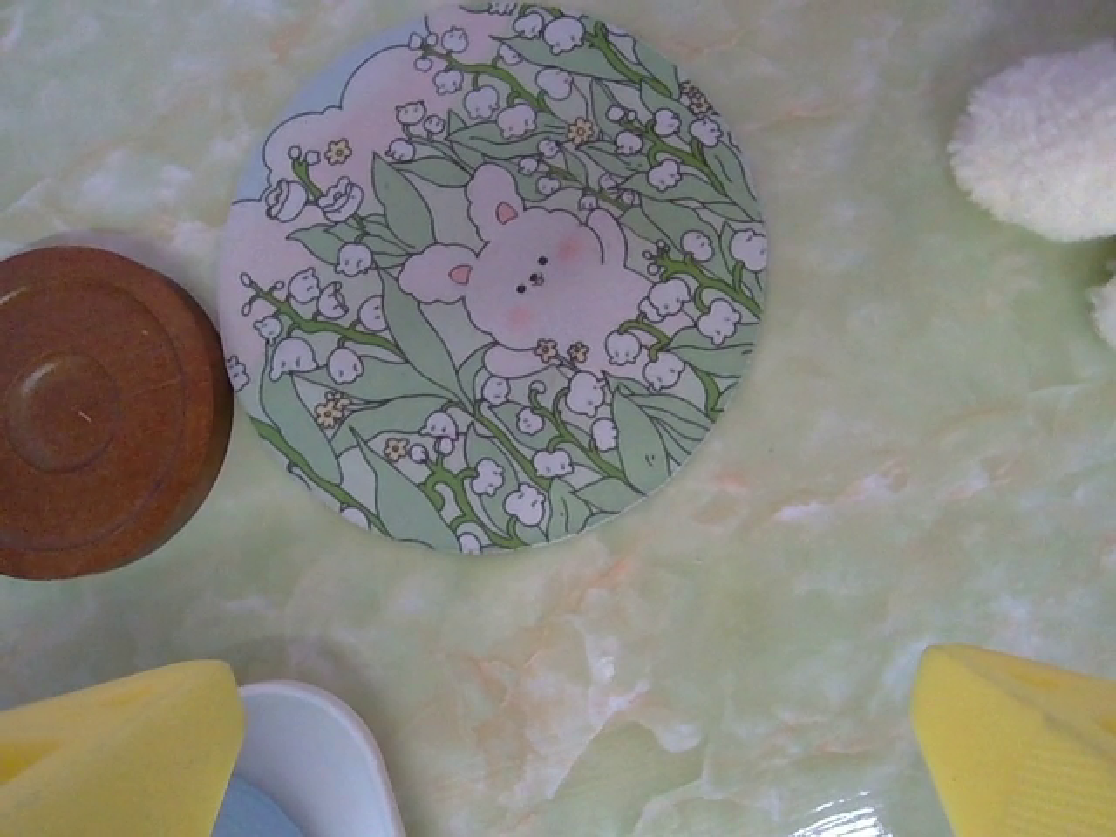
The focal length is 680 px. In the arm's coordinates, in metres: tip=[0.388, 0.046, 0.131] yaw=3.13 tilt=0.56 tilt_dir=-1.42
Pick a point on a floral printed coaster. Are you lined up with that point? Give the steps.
Floral printed coaster: pixel (497, 279)
Going straight down, the gripper lands at: (612, 584)
Error right in the image ≈ -0.034 m
Error up in the image ≈ 0.096 m
Image right, in the arm's axes = (cos(yaw), sin(yaw)) = (cos(3.13), sin(3.13)) = (-1.000, 0.012)
Image up, in the arm's axes = (-sin(yaw), cos(yaw)) = (-0.012, -1.000)
Move = error right × image right + error up × image up = -0.034 × (-1.000, 0.012) + 0.096 × (-0.012, -1.000) = (0.033, -0.096) m
Target = tip + move = (0.388, 0.046) + (0.033, -0.096) = (0.421, -0.050) m
Distance to move = √(0.033² + (-0.096)²) = 0.102 m
Lined up (within 0.02 m)? 0.102 ≥ 0.02, so no
